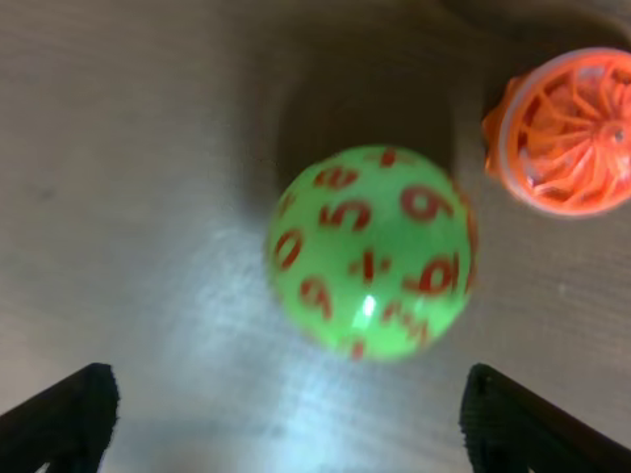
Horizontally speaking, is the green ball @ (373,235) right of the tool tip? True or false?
true

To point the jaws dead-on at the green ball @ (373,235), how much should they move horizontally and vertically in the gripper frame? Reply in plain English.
The in-plane displacement from the gripper axis to the green ball @ (373,235) amounts to 0.024 meters to the right and 0.026 meters up.

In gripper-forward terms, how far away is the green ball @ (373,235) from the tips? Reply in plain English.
The forward distance from the fingertips along the tool axis to the green ball @ (373,235) is 0.024 meters.

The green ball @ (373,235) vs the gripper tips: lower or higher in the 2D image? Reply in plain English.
In the 2D image, the green ball @ (373,235) appears higher than the gripper tips.

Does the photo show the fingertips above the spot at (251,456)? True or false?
True.

